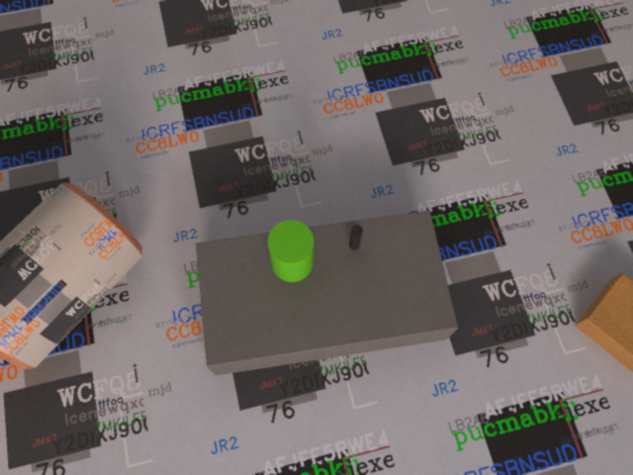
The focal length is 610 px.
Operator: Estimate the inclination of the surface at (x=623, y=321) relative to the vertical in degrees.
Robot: 90 deg
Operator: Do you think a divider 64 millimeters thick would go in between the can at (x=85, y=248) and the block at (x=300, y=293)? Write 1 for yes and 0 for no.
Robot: 0
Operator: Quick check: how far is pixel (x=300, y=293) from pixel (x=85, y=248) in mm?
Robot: 143 millimeters
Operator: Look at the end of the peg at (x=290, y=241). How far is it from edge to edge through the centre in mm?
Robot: 29 millimeters
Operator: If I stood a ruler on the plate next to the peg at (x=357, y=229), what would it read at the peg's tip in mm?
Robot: 29 millimeters
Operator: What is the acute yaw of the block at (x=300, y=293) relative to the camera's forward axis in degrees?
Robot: 79 deg
